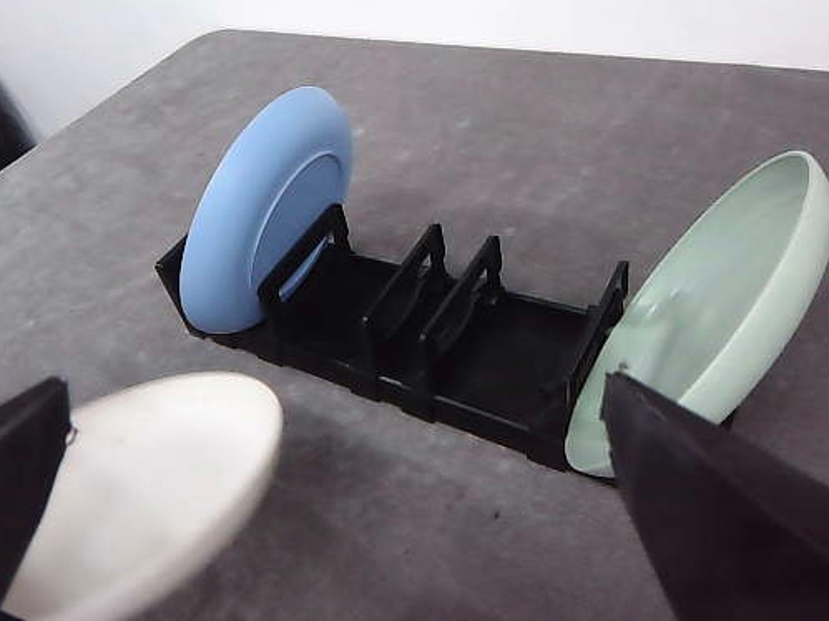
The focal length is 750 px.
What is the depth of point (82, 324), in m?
0.68
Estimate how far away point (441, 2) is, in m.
0.89
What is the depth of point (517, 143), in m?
0.72
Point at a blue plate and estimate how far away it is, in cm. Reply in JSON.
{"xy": [283, 171], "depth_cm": 49.8}
